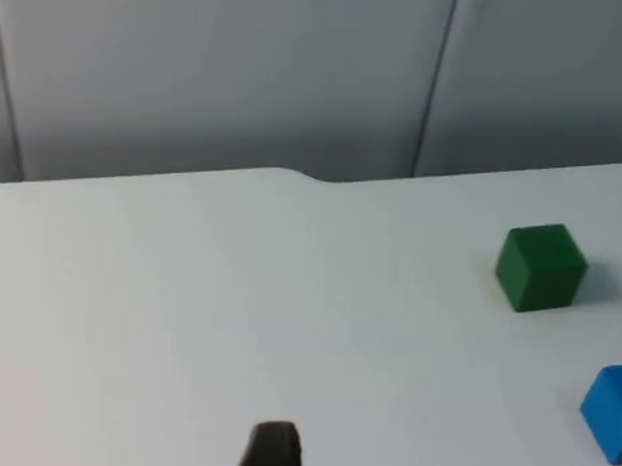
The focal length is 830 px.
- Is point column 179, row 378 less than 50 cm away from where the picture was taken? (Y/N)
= N.
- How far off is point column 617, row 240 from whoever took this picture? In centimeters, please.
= 77.6
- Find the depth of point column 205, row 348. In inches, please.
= 25.5
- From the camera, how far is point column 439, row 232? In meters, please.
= 0.766
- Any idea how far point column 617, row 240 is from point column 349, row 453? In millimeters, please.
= 346
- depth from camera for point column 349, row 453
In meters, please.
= 0.589
